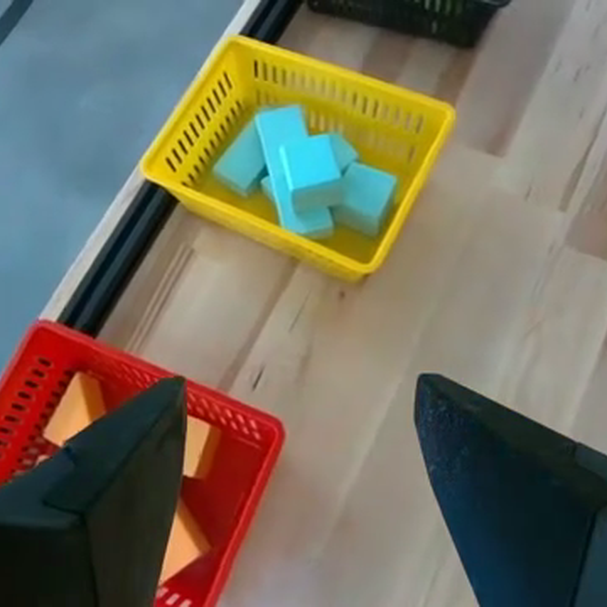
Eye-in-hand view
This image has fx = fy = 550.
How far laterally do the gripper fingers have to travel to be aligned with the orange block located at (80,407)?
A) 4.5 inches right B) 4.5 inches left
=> B
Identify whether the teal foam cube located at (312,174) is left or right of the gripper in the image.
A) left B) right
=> B
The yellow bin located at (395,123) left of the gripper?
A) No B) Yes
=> A
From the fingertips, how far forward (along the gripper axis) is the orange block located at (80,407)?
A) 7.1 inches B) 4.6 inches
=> A
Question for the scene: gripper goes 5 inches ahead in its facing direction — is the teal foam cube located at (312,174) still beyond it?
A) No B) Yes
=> B
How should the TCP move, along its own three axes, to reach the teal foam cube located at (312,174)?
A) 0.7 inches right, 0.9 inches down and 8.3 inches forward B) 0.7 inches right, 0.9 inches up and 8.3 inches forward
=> B
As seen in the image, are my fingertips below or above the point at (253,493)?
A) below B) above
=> B
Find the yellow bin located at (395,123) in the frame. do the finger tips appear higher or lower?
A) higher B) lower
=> B
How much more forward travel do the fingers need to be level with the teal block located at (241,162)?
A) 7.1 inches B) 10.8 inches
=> B
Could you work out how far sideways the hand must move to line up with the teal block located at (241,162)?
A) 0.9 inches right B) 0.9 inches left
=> B
